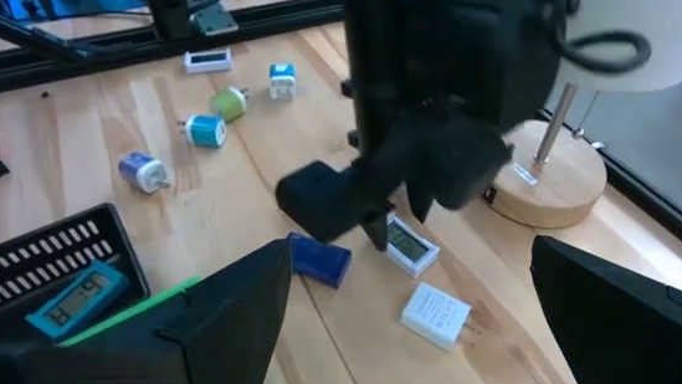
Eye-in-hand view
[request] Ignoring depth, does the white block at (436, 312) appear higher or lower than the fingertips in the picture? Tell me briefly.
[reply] In the picture, the white block at (436, 312) appears lower than the fingertips.
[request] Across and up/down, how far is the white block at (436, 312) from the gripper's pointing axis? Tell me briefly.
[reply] Move the gripper 0.032 meters right and 0.149 meters down.
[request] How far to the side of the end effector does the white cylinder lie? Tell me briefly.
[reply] 0.166 meters right to line up with the white cylinder.
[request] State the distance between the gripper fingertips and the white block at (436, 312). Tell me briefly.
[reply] About 0.232 meters straight-line.
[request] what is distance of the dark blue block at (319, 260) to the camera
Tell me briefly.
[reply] Approximately 0.359 meters.
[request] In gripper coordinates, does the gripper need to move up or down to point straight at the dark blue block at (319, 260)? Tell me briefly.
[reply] It's down in the gripper's frame.
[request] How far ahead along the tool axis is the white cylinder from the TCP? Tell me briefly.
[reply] 0.176 meters from the fingertips.
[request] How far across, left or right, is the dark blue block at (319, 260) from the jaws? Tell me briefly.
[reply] From here, 0.067 meters left.
